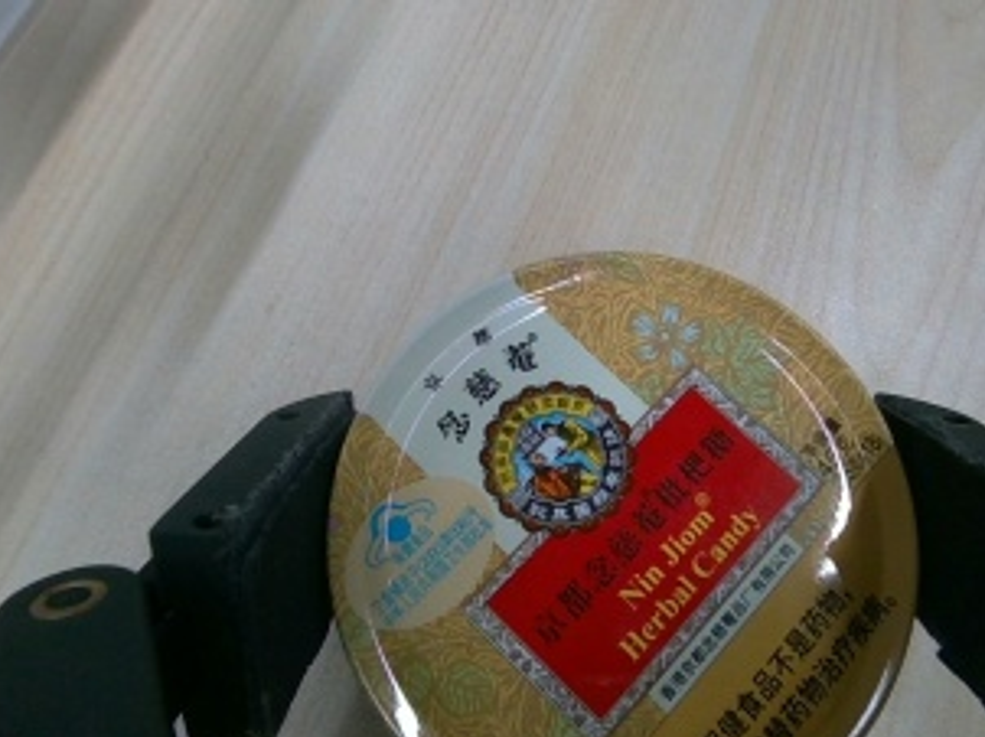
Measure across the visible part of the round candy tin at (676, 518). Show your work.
Physical size: about 6.5 cm
Edges: (334, 518), (911, 518)
Size in pixels = 911 - 334 = 577 px
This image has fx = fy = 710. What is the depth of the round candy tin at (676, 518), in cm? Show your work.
Distance = focal length * physical size / size in pixels = 710 * 6.5 / 577 = 8.0 cm
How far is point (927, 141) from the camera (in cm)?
13.9
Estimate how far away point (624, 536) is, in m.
0.078
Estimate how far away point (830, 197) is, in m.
0.134
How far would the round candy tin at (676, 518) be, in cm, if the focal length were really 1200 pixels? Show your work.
Distance = focal length * physical size / size in pixels = 1200 * 6.5 / 577 = 13.5 cm
